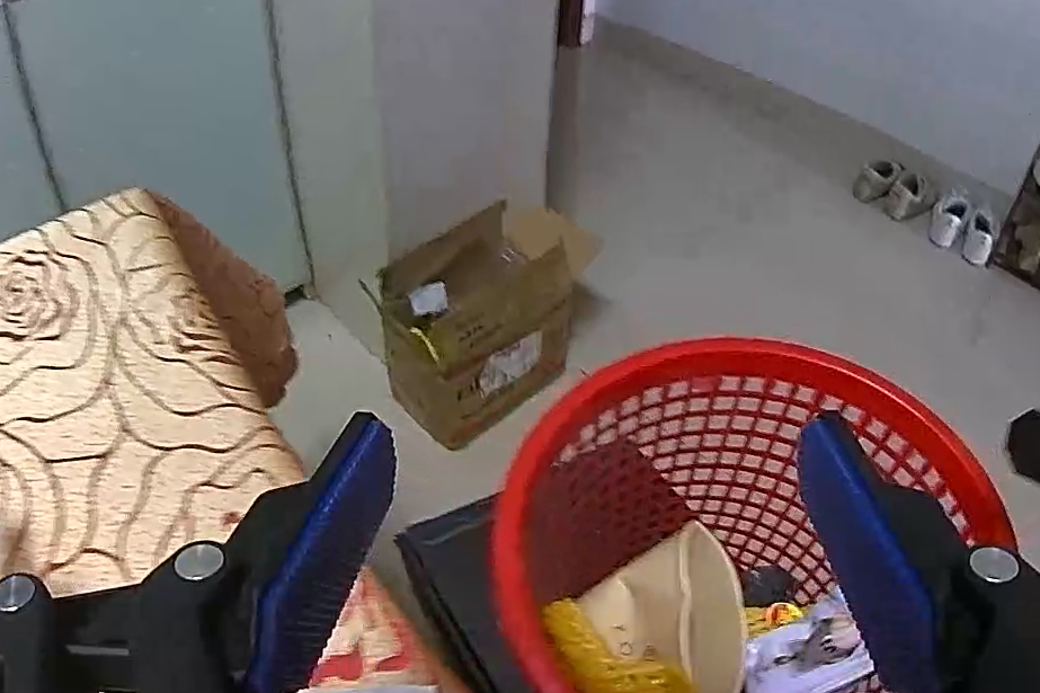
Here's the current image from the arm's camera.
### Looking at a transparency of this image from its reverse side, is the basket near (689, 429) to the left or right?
left

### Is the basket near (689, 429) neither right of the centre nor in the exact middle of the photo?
no

